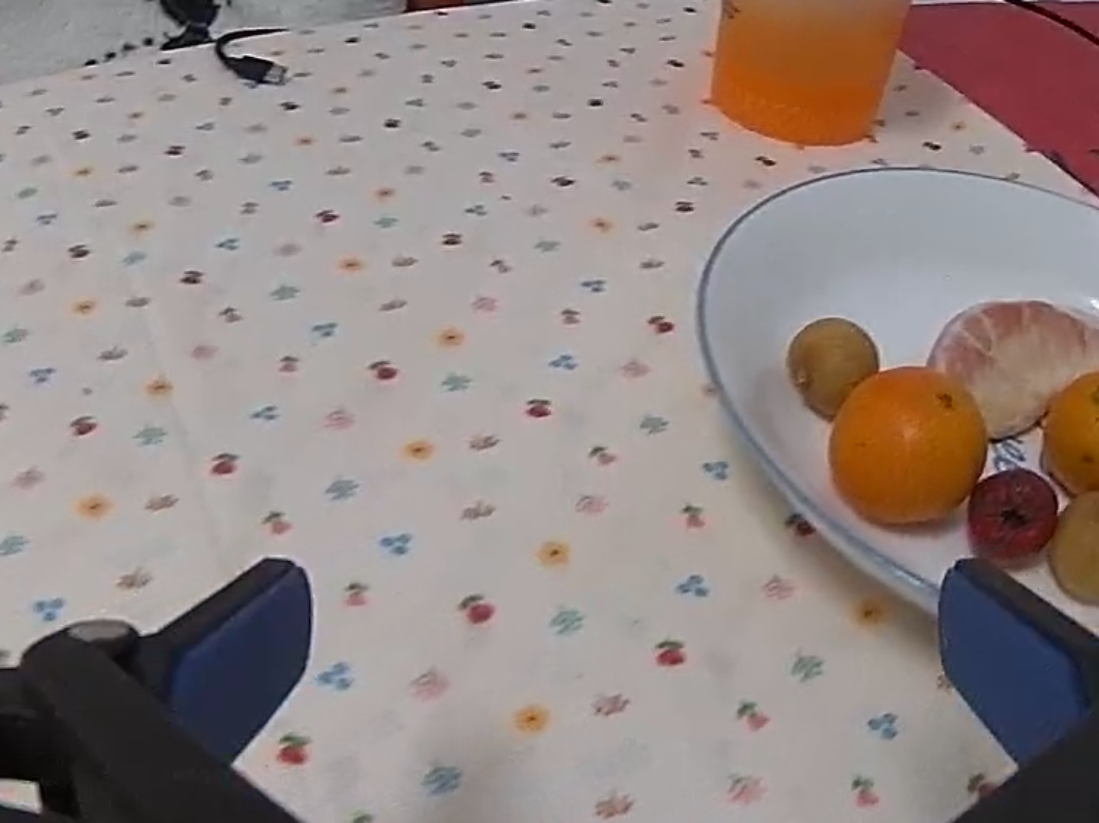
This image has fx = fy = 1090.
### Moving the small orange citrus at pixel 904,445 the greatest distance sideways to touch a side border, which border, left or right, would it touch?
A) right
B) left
B

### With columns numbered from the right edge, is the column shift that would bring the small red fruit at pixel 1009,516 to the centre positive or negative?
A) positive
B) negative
A

